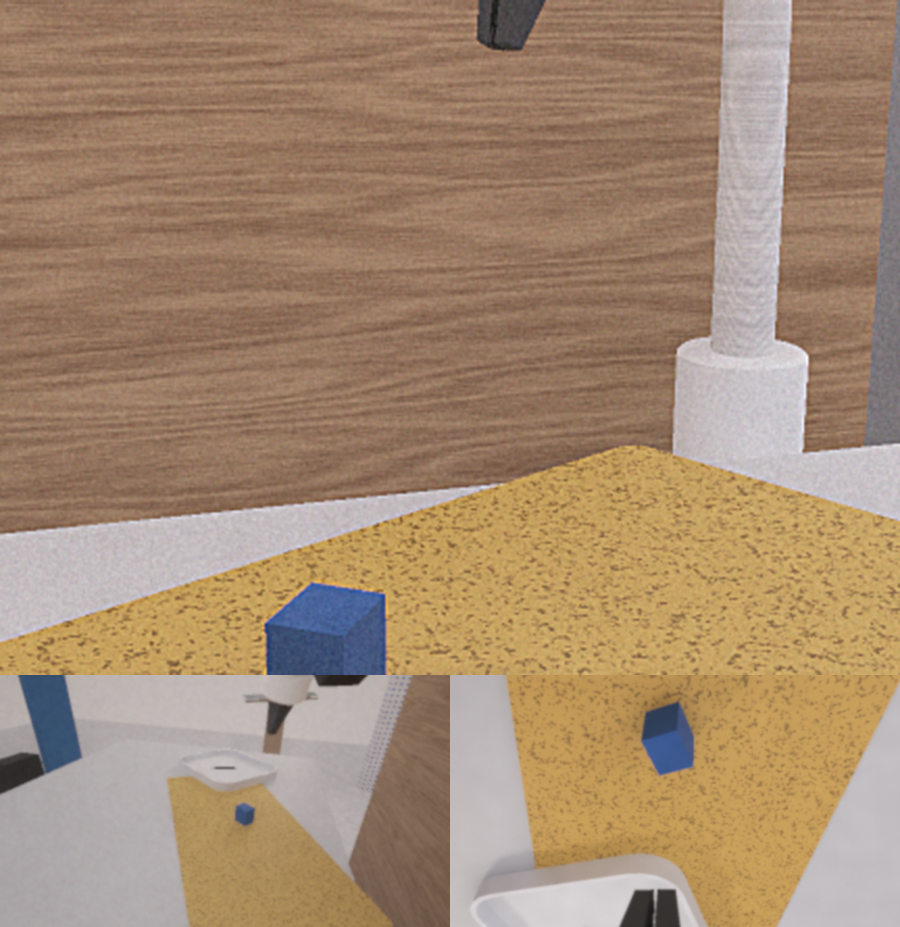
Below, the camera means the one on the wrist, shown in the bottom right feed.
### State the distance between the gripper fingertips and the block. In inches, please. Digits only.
8.2

